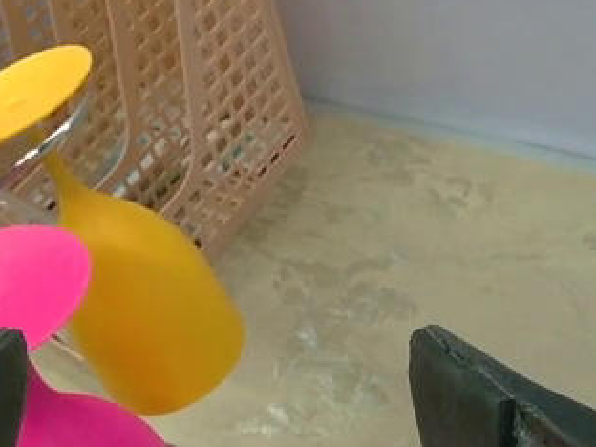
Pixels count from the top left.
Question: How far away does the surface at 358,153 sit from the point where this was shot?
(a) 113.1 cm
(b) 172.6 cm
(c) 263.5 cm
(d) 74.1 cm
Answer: d

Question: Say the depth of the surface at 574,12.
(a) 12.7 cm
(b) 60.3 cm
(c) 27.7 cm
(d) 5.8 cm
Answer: b

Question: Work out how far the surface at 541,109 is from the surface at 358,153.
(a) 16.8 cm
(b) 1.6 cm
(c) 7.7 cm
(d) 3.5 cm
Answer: a

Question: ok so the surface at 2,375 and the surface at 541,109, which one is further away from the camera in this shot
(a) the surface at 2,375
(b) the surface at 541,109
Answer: b

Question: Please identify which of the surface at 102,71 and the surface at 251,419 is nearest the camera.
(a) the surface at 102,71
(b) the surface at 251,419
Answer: b

